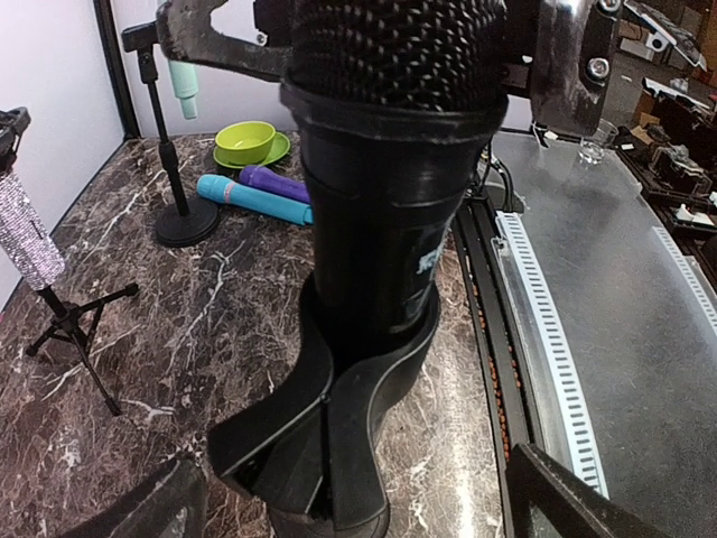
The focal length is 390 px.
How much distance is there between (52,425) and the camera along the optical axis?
1.097 feet

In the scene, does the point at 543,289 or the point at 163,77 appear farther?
the point at 163,77

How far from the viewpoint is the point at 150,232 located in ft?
1.843

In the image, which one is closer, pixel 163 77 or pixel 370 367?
pixel 370 367

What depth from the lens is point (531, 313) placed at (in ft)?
1.531

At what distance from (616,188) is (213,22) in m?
0.950

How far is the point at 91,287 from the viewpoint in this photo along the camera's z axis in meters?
0.480

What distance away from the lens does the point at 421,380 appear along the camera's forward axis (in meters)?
0.406

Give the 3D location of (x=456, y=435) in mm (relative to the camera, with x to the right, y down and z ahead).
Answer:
(110, 169, 361)

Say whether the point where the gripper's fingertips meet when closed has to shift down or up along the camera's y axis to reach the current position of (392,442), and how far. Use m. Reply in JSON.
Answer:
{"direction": "down", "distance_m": 0.117}

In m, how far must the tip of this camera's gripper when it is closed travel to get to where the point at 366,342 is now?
0.060

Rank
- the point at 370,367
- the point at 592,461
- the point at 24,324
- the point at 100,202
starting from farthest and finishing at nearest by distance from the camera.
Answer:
1. the point at 100,202
2. the point at 24,324
3. the point at 592,461
4. the point at 370,367

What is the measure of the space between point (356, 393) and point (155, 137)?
0.986m

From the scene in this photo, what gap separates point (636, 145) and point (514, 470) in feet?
11.718

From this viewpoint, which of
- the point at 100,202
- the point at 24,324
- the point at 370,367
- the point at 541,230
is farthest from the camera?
the point at 100,202

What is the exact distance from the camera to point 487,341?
17.60 inches

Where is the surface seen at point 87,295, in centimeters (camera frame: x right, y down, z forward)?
(-37.9, 3.6, 46.9)

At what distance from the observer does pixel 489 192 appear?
0.651 metres

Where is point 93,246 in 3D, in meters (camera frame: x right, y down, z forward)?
(-0.423, -0.040, 0.539)

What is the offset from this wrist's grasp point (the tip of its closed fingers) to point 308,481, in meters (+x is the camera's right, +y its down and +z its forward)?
(-0.014, 0.007, 0.008)

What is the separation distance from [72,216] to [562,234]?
0.885 meters

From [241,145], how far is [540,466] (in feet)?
2.385

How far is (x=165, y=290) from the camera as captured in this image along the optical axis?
1.581 ft

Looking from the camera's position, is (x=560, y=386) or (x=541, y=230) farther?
(x=541, y=230)

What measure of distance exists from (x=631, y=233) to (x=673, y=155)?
2.694m

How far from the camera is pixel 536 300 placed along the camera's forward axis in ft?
1.577

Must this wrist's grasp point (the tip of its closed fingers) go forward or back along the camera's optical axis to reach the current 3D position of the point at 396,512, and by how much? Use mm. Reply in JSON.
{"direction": "forward", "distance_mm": 216}
